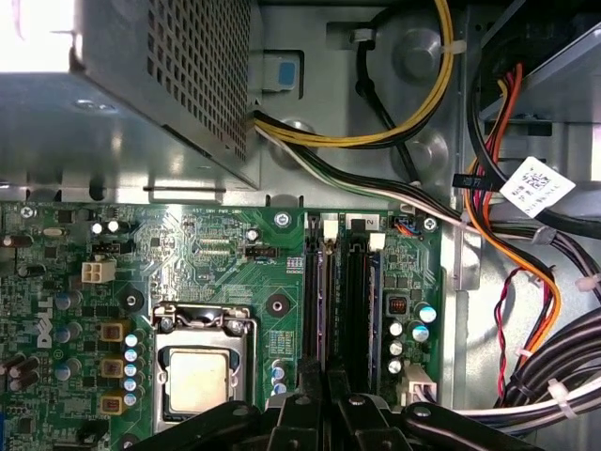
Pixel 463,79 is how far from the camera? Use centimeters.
18.6 cm
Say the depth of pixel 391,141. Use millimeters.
161 mm
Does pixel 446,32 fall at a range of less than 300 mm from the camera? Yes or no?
yes
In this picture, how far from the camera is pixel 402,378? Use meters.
0.172 m
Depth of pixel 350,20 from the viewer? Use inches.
7.6 in
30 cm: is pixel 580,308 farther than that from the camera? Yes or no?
no
